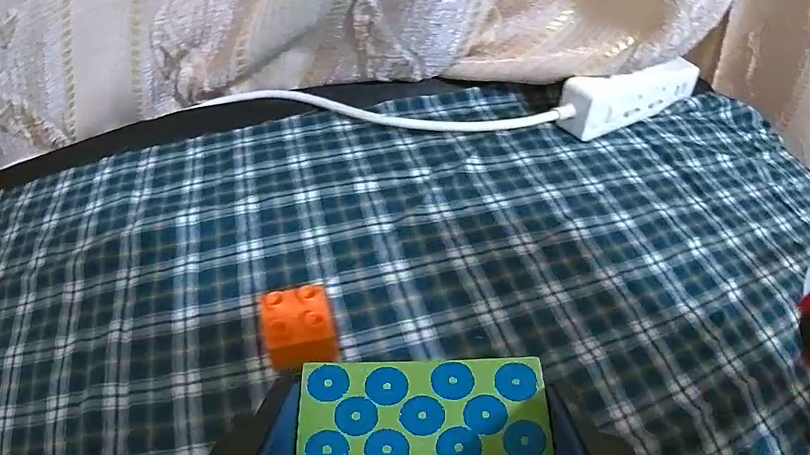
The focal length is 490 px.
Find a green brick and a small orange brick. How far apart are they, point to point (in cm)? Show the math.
Green brick: at (390, 423), depth ≈ 10.8 cm
Small orange brick: at (297, 326), depth ≈ 21.3 cm
Offset in the image plane ≈ 4.8 cm
Depth offset = 21.3 - 10.8 = 10.5 cm
Total distance = √(offset in the image plane² + depth offset²) = √(4.8² + 10.5²) = 11.5 cm
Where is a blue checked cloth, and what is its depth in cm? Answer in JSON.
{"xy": [61, 330], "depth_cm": 21.9}
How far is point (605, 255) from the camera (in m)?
0.28
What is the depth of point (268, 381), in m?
0.21
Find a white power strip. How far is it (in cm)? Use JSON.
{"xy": [608, 102], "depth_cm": 34.9}
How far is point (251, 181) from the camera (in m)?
0.31
